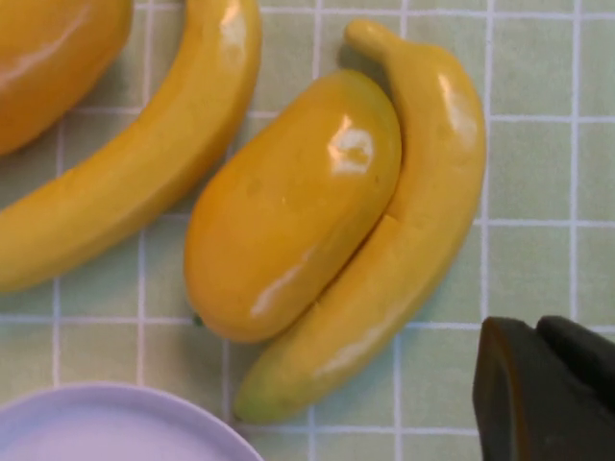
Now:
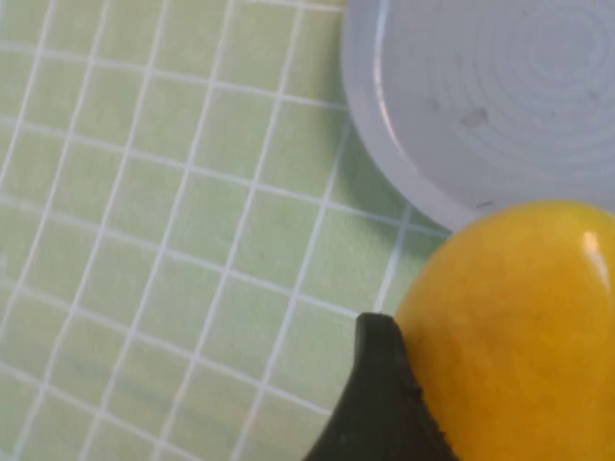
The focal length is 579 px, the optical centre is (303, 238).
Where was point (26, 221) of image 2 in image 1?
out of view
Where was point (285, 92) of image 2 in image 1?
out of view
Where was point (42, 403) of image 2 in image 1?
out of view
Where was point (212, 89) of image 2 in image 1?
out of view
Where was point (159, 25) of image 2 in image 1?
out of view
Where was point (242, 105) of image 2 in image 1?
out of view
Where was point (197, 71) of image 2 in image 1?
out of view
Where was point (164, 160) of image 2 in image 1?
out of view
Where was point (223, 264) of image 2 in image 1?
out of view
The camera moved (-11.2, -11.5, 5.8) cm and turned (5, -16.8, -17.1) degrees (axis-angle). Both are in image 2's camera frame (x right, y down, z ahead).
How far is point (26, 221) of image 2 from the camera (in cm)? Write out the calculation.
Same point in image 1: out of view, so can't triangulate
Estimated depth ≈ 34.5 cm
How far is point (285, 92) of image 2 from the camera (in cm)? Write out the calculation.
Same point in image 1: out of view, so can't triangulate
Estimated depth ≈ 29.4 cm
